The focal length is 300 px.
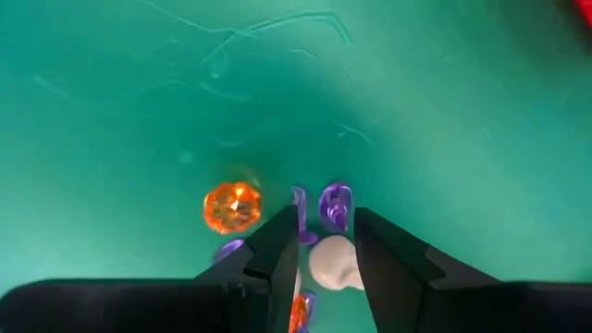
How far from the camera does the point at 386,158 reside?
0.115 meters

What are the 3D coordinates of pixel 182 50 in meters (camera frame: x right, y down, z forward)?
(-0.039, -0.040, 0.101)

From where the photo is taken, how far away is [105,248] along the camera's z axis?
122 mm

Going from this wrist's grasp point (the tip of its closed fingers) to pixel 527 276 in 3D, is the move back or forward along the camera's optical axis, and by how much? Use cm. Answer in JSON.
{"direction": "forward", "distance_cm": 2.4}

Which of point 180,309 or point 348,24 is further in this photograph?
point 348,24

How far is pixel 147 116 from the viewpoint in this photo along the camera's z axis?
0.108 metres

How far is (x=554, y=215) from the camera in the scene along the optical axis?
0.124 meters

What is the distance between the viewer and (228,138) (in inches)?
4.37

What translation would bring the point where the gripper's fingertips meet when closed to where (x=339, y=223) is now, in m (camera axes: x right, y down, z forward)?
(0.006, 0.004, 0.011)

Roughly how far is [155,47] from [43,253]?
3.83 inches

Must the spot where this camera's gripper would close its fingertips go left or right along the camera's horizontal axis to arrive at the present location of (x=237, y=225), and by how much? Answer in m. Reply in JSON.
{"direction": "left", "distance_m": 0.034}

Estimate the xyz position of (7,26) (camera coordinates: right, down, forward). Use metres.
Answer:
(-0.096, -0.047, 0.098)

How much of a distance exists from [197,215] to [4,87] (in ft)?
0.259

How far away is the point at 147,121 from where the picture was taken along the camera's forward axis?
4.27 inches

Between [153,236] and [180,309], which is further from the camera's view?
[153,236]

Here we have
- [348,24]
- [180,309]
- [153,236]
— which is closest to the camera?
[180,309]

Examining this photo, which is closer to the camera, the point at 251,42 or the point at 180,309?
the point at 180,309

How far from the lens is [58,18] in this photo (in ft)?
0.317

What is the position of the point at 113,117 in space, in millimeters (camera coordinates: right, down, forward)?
(-67, -18, 107)

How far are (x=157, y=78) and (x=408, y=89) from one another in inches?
3.51

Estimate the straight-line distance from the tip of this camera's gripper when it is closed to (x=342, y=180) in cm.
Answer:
1.7

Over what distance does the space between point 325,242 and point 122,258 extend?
0.278 feet

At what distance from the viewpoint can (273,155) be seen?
0.114 m

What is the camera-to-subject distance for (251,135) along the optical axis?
0.111 meters

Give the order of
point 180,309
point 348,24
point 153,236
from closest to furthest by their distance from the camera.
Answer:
point 180,309
point 348,24
point 153,236

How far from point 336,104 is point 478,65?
0.053m
